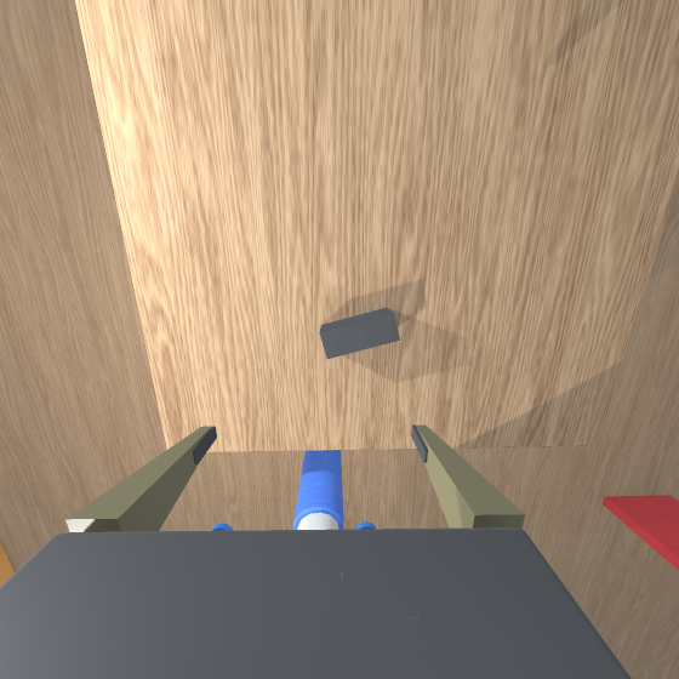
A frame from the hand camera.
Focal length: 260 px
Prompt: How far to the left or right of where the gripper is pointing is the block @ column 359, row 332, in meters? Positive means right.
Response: +0.040

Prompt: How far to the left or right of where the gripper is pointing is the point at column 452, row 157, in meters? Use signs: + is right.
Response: +0.158

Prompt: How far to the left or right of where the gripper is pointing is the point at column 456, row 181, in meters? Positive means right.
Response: +0.166

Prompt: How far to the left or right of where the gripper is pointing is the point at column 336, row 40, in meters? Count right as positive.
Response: +0.011

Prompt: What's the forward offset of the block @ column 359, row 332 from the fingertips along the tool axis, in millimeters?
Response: 221

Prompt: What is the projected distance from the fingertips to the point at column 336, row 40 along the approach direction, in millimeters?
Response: 271

